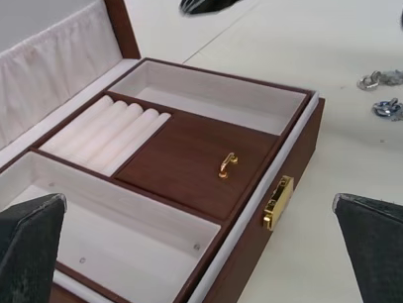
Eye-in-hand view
<question>Range to the surface at (302, 142), in centimetres?</question>
<answer>The depth is 28.5 centimetres.</answer>
<question>For the surface at (100, 148) and the surface at (0, 272), how much farther from the camera is the first, in centimetres?</question>
<answer>21.4 centimetres.</answer>
<question>What's the 3D distance the tray at (177, 161) to the surface at (129, 80), in centimetres?</question>
<answer>It's about 13.0 centimetres.</answer>
<question>Camera-to-tray at (177, 161) range, in centimetres?</question>
<answer>25.3 centimetres or so.</answer>
<question>I need the actual distance from the surface at (0, 272) to the surface at (302, 142), not the on-screen one. Measure in centimetres.</question>
<answer>It's about 24.9 centimetres.</answer>
<question>Which one is less deep in the scene, the surface at (154, 278) or the surface at (129, 80)?</question>
<answer>the surface at (154, 278)</answer>
<question>I'm checking: the surface at (217, 234) further than 40 centimetres from the camera?</question>
<answer>no</answer>
<question>Tell me how far it is between the surface at (100, 148) and the surface at (393, 270). Measure in centimetres.</question>
<answer>Looks like 22.4 centimetres.</answer>
